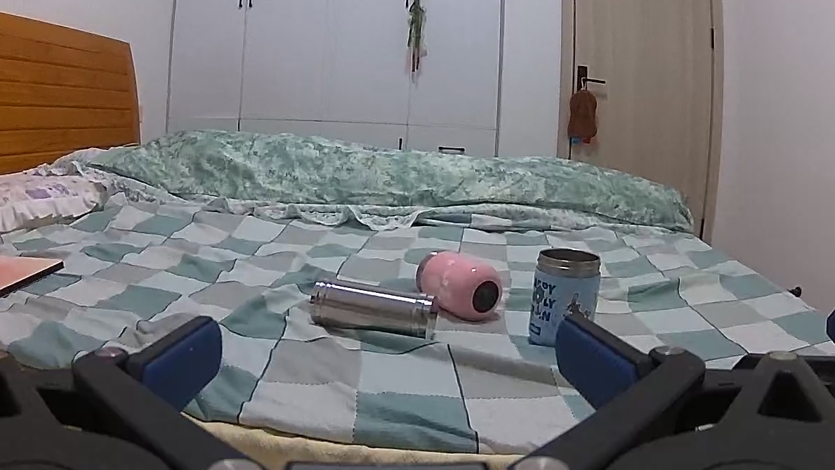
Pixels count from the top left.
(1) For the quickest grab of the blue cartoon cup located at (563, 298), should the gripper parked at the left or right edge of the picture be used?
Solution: right
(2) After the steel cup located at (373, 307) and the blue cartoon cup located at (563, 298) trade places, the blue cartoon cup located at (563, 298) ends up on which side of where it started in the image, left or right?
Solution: left
